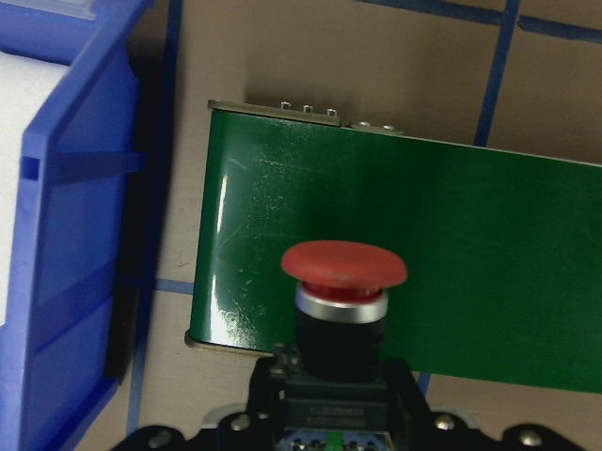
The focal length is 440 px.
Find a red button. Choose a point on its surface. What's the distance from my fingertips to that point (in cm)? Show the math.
Where the fingertips would meet: at (337, 383), depth: about 16.0 cm
Red button: at (356, 267), depth: about 14.0 cm
Forward = object depth - fingertip depth = 14.0 - 16.0 = -2.0 cm
Right of the fingertips: about 0.4 cm
Down from the fingertips: about -4.5 cm
Total distance = sqrt(forward^2 + right^2 + down^2) = sqrt((-2.0)^2 + 0.4^2 + (-4.5)^2) = 4.9 cm
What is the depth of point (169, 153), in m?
0.334
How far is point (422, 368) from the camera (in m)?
0.292
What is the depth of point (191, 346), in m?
0.290
